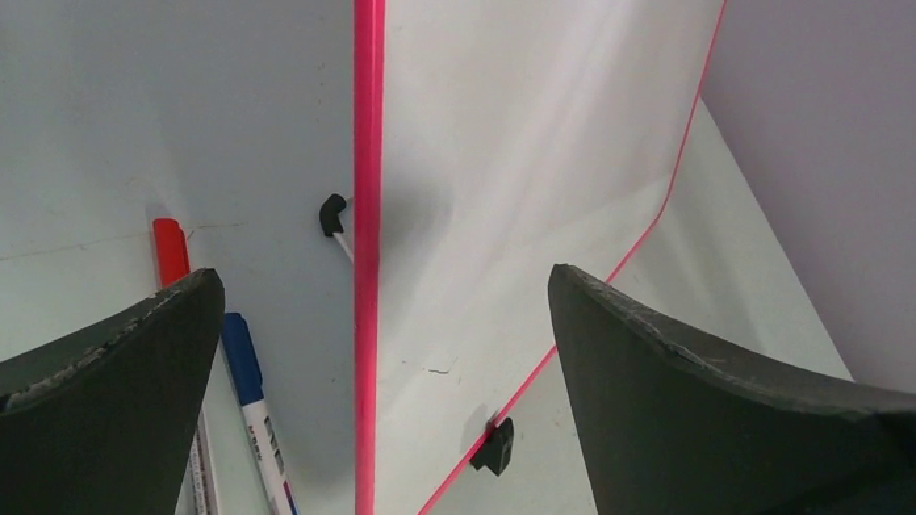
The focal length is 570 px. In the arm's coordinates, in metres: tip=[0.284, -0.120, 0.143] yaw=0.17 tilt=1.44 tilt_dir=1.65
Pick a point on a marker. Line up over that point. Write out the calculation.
Marker: at (252, 415)
Going straight down, the gripper lands at: (364, 294)
Gap right in the picture: about 0.017 m (measured parallel to the ground, though from here the point appears left of the landing spot)
Gap up in the picture: about -0.010 m
Picture right, in the arm's axes = (cos(yaw), sin(yaw)) = (cos(0.17), sin(0.17)) = (0.986, 0.169)
Picture up, in the arm's axes = (-sin(yaw), cos(yaw)) = (-0.169, 0.986)
Move = gap right * picture right + gap up * picture up = 0.017 * (0.986, 0.169) + (-0.010) * (-0.169, 0.986) = (0.018, -0.007) m
New position = tip + move = (0.284, -0.120) + (0.018, -0.007) = (0.302, -0.127) m
Distance to move = sqrt(0.018^2 + (-0.007)^2) = 0.019 m
Lined up to begin with (within 0.02 m)? 0.019 < 0.02, so yes
